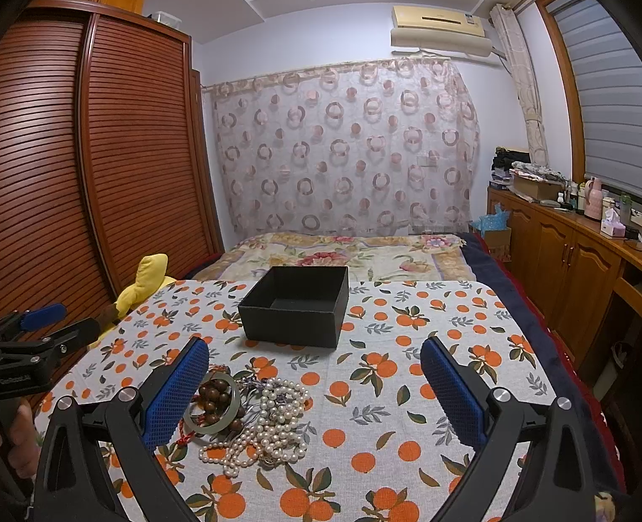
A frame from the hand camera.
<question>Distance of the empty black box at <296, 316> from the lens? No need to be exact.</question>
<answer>About 30cm.</answer>
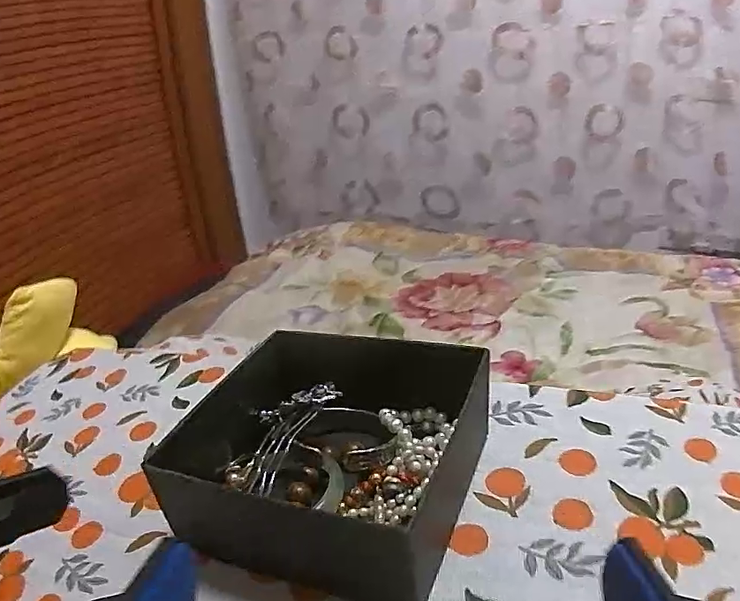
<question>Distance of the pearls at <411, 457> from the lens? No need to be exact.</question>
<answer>About 26cm.</answer>
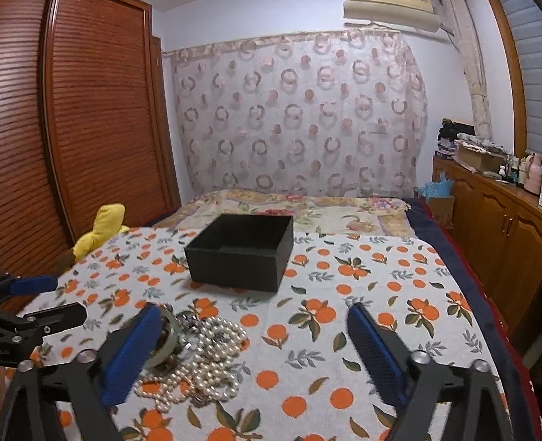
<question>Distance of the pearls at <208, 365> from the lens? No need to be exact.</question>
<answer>About 20cm.</answer>
